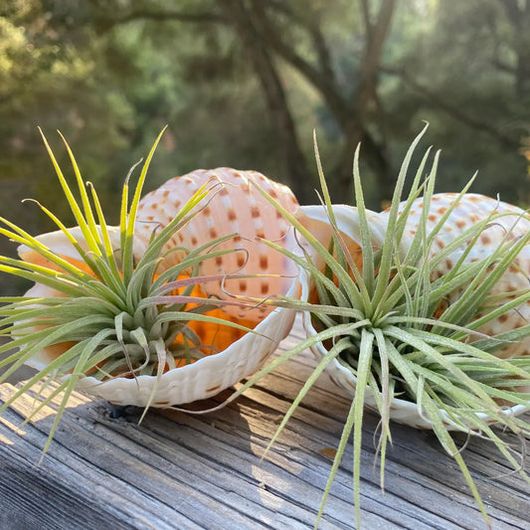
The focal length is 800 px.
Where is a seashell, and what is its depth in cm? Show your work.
Location: (196, 234)
Edges: (106, 399), (281, 186)
Apparent size = sqrt((281 - 106)^2 + (399 - 186)^2) = 276 px
True size: about 9.8 cm
Distance = focal length * true size / apparent size = 800 * 9.8 / 276 = 28.4 cm
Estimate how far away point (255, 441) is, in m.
0.263
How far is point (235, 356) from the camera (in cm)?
25.2
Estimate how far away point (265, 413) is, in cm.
27.9
